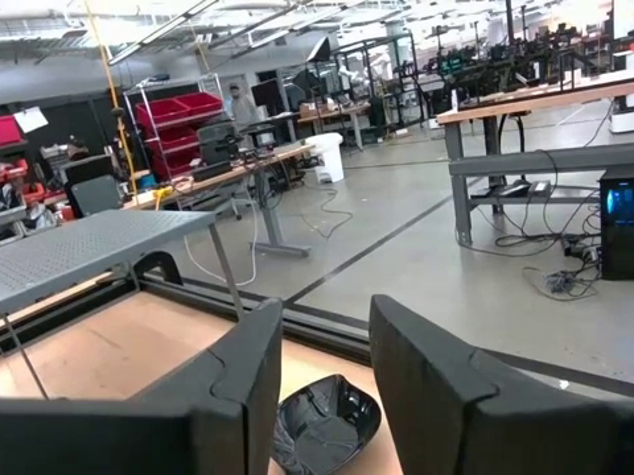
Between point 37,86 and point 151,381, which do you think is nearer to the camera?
point 151,381

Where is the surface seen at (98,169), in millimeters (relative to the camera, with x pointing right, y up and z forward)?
(-1125, 350, 2097)

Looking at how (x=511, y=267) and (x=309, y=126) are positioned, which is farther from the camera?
(x=309, y=126)

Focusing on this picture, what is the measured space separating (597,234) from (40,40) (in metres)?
4.944

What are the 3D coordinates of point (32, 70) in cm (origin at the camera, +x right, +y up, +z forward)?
(-284.4, 167.3, 400.0)

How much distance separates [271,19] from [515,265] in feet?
12.582

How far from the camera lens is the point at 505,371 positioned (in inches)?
2.70

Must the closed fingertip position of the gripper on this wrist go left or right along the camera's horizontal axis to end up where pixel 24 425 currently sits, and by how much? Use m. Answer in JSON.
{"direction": "left", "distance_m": 0.025}

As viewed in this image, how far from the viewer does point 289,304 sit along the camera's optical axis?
248.1 cm

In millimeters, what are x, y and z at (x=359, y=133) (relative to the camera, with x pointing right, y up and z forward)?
(530, 1318, 5497)

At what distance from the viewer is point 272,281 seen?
284.8 centimetres

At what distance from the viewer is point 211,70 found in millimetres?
4785

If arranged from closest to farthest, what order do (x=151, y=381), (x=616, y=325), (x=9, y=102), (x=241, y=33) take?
(x=151, y=381) < (x=616, y=325) < (x=9, y=102) < (x=241, y=33)

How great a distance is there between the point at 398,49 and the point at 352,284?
3.488m

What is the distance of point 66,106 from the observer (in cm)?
397.4

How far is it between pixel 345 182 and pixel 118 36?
2.897 meters

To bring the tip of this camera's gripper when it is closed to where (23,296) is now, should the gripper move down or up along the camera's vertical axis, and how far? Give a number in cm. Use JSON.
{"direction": "down", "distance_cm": 3.2}

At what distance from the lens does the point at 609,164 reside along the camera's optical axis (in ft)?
7.058

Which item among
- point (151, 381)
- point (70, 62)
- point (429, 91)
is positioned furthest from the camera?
point (429, 91)

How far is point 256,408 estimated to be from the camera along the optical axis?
0.066 m

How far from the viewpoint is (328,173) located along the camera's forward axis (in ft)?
15.651

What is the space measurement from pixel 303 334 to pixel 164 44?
4.983 metres

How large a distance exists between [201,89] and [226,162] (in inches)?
94.66

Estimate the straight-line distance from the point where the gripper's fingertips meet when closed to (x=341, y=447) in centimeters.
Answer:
22.6

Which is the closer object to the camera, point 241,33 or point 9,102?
point 9,102

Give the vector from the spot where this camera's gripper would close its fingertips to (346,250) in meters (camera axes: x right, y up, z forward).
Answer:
(0.205, -0.072, 3.014)

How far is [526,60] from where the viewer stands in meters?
2.371
